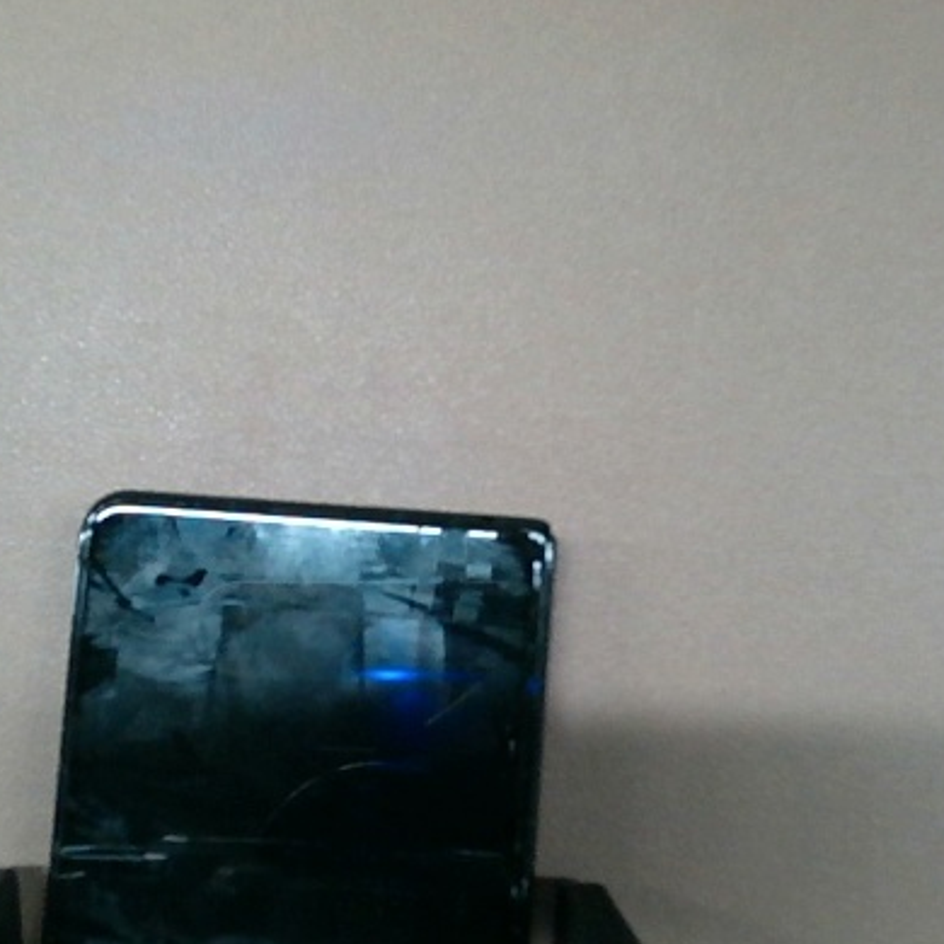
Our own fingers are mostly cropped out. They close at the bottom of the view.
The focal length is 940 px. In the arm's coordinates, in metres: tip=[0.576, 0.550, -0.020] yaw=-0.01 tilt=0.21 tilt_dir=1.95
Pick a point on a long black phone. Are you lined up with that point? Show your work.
Long black phone: pixel (306, 802)
Spot straight below the gripper: (295, 901)
Error right in the picture ≈ 0.005 m
Error up in the picture ≈ 0.022 m
Picture right, in the arm's axes = (cos(yaw), sin(yaw)) = (cos(-0.01), sin(-0.01)) = (1.000, -0.010)
Picture up, in the arm's axes = (-sin(yaw), cos(yaw)) = (0.010, 1.000)
Move = error right × picture right + error up × picture up = 0.005 × (1.000, -0.010) + 0.022 × (0.010, 1.000) = (0.005, 0.022) m
New position = tip + move = (0.576, 0.550) + (0.005, 0.022) = (0.581, 0.572) m
Length of the move = √(0.005² + 0.022²) = 0.023 m
Lined up (within 0.02 m)? 0.023 ≥ 0.02, so no
